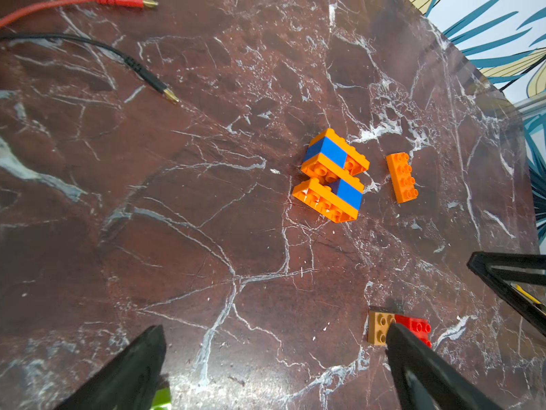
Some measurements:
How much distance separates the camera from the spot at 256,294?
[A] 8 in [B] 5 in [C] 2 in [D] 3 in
A

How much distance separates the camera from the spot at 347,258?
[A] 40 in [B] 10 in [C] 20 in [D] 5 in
B

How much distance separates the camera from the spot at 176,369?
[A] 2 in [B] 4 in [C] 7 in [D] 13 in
C

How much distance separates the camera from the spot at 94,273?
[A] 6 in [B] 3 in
A

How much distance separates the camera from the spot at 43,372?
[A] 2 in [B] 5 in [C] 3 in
B

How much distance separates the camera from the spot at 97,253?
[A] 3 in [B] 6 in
B

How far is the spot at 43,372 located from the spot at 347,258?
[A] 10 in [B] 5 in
A

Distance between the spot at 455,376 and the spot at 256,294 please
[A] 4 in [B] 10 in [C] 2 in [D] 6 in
D

